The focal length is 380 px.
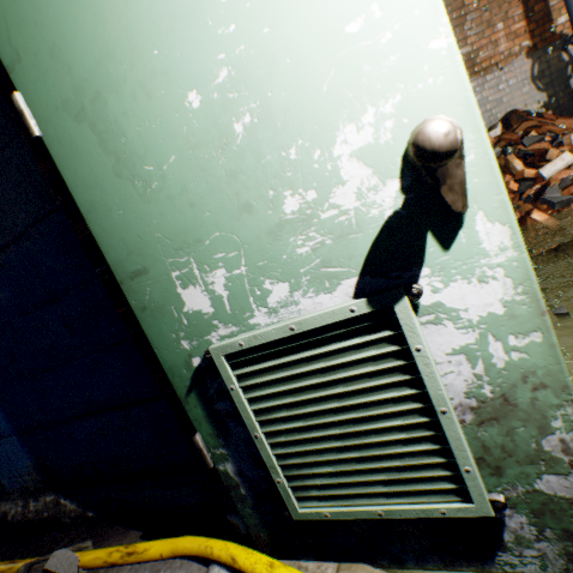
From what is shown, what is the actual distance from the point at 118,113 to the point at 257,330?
0.70 meters

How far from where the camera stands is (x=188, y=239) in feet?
3.53

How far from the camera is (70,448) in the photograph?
7.21ft

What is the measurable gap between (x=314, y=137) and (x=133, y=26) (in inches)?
21.2

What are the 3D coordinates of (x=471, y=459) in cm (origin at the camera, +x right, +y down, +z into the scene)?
(45, 43, 96)

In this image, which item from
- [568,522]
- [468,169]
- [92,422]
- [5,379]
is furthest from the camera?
[5,379]

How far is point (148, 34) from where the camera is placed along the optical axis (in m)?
0.94

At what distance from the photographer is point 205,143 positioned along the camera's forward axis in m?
0.97

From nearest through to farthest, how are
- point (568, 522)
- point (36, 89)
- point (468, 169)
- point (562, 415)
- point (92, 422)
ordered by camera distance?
point (468, 169) → point (562, 415) → point (568, 522) → point (36, 89) → point (92, 422)

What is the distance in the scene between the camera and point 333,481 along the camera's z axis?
113 cm

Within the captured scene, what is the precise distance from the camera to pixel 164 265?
44.6 inches

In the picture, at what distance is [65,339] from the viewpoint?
191 centimetres

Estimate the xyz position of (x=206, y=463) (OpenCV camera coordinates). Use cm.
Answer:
(-28, 62, 131)

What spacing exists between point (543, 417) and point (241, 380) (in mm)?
760

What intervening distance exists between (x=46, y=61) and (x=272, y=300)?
3.03ft

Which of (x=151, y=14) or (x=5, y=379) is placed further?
(x=5, y=379)

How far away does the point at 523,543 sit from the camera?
1.00m

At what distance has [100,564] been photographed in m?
1.71

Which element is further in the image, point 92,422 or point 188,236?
point 92,422

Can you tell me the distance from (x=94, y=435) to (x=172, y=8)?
2066 millimetres

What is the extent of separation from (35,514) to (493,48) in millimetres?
7488

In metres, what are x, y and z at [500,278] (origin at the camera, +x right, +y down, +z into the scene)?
(0.45, -0.01, 0.84)

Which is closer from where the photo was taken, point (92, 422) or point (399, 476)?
point (399, 476)
